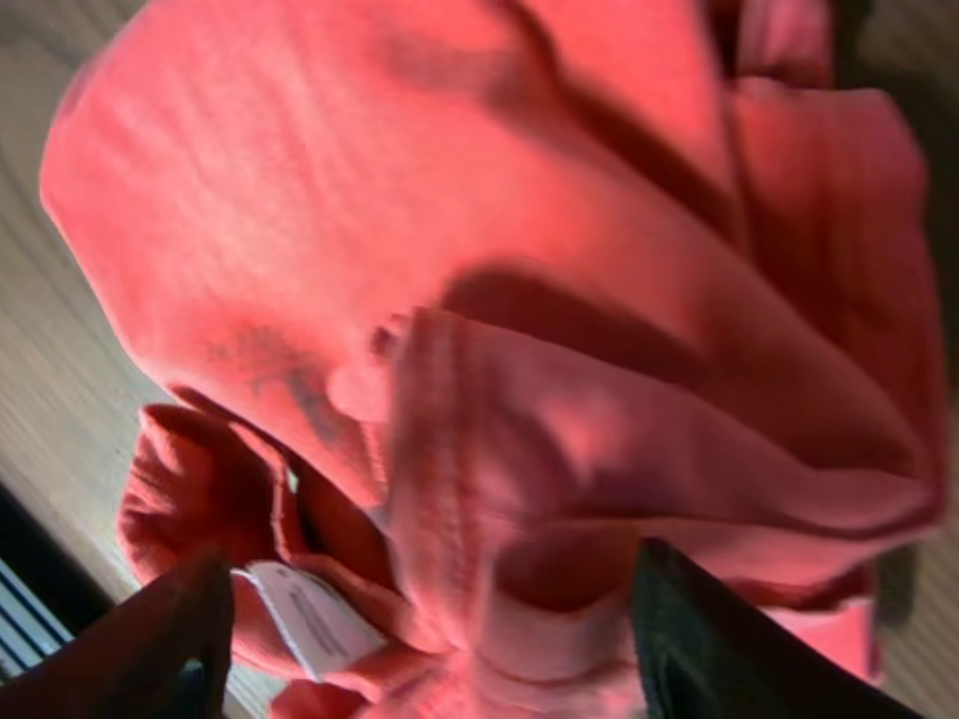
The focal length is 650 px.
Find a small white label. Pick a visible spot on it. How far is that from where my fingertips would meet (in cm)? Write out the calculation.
Where the fingertips would meet: at (426, 594), depth ≈ 9.5 cm
Small white label: at (328, 636), depth ≈ 15.4 cm
Ahead = object depth - fingertip depth = 15.4 - 9.5 = 5.9 cm
Right of the fingertips ≈ -2.3 cm
Down from the fingertips ≈ 3.2 cm
Distance = sqrt(ahead^2 + right^2 + down^2) = sqrt(5.9^2 + (-2.3)^2 + 3.2^2) = 7.1 cm
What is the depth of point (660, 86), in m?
0.122
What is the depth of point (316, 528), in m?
0.182
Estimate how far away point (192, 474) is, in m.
0.181
